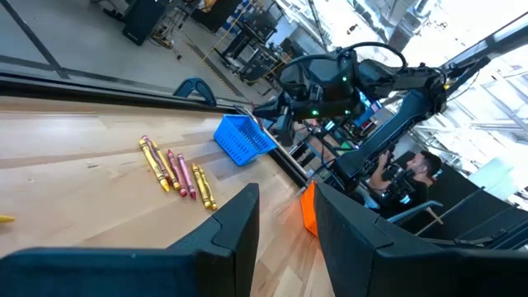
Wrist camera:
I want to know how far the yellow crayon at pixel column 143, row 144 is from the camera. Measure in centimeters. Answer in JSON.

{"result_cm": 37.9}

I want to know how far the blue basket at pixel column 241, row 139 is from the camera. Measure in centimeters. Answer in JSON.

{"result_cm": 54.9}

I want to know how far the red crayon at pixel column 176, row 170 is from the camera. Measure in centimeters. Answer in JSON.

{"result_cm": 38.9}

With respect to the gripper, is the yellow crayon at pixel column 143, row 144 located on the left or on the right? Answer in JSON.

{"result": "left"}

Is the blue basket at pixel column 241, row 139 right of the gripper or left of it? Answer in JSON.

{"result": "left"}

